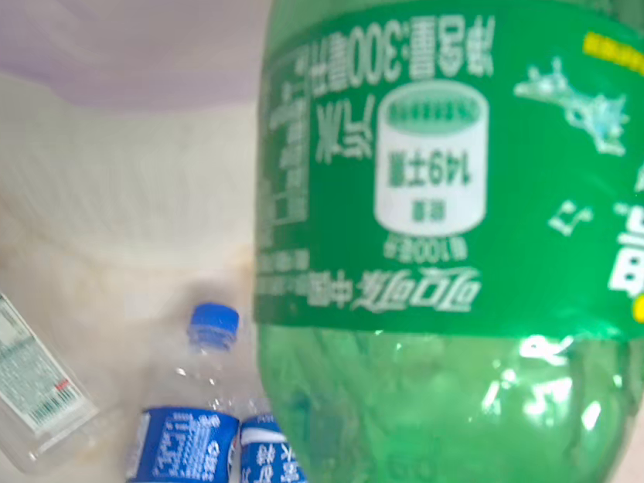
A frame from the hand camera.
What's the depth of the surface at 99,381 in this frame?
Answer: Approximately 377 mm.
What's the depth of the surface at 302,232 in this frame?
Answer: Approximately 67 mm.
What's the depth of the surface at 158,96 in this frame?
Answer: Approximately 212 mm.
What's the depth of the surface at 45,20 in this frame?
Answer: Approximately 186 mm.
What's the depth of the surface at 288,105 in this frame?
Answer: Approximately 71 mm.
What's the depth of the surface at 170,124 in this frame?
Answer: Approximately 247 mm.
